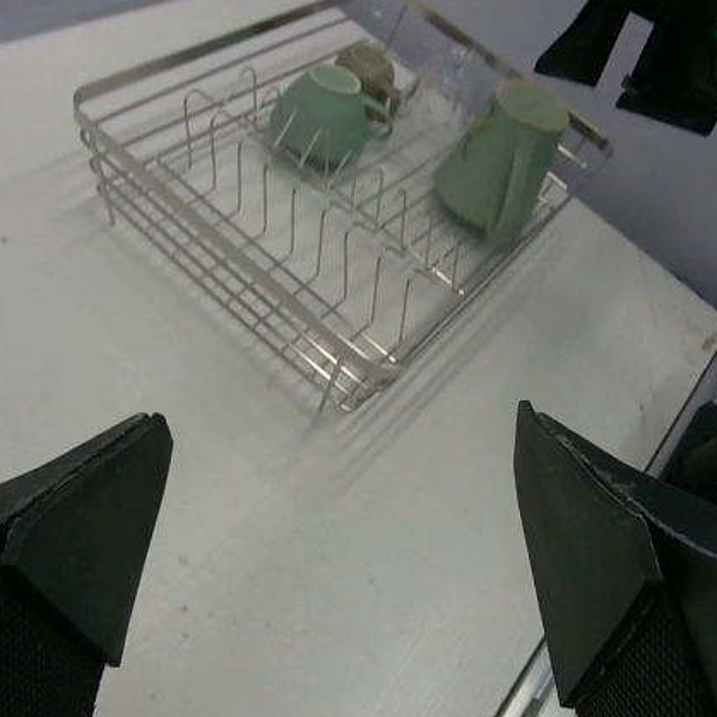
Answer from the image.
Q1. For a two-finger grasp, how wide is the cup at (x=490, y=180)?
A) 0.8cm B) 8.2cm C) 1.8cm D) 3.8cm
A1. B

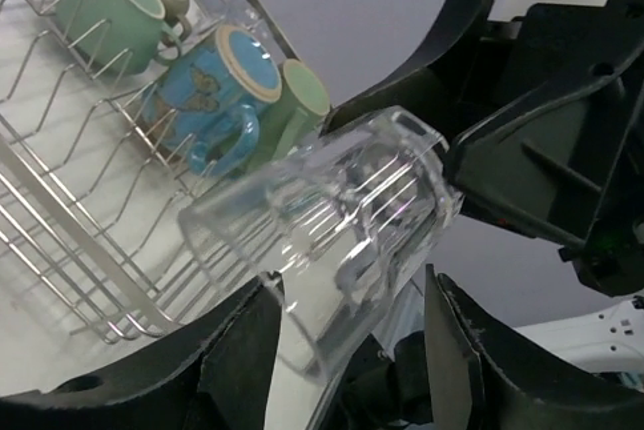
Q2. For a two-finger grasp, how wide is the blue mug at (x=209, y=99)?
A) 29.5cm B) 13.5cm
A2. B

